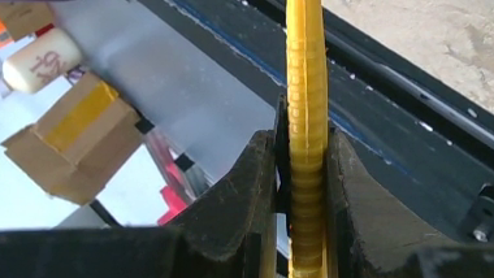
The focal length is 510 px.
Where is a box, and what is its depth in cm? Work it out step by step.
Position in the image: (85, 138)
Edge pixels: (36, 182), (120, 99)
Span in pixels = sqrt((120 - 36)^2 + (182 - 99)^2) = 118 px
Actual span ≈ 18.4 cm
Depth = focal length * actual span / span in pixels = 510 * 18.4 / 118 = 79.5 cm
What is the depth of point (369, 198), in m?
0.09
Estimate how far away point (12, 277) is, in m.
0.03
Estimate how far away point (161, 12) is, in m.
0.49
